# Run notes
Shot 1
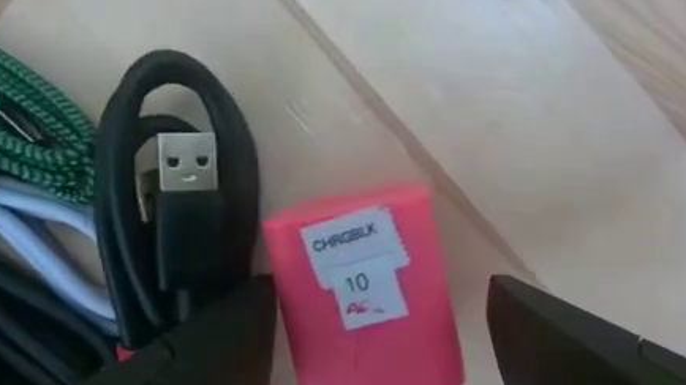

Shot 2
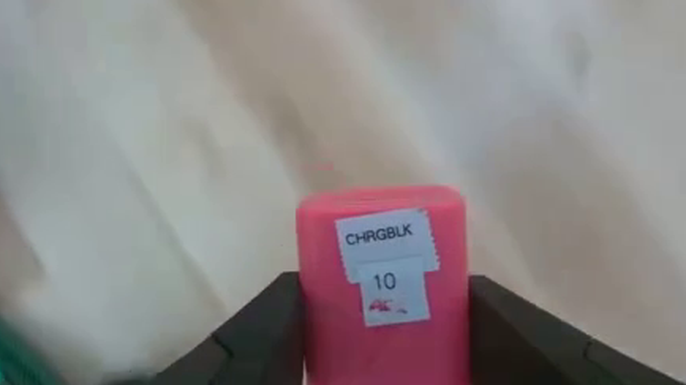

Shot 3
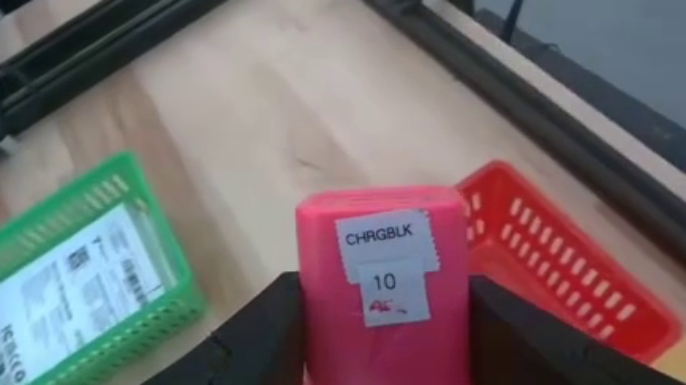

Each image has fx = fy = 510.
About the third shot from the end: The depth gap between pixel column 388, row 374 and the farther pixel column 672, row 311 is 2.1 cm.
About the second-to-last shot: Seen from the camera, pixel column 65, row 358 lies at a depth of 16.9 cm.
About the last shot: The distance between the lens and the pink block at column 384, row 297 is 8.9 cm.
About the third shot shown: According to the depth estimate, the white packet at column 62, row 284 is 30.8 cm from the camera.
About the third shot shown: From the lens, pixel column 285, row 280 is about 10.1 cm away.
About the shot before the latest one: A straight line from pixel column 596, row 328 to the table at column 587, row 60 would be 8.2 cm long.
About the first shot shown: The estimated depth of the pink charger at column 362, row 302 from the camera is 9.3 cm.
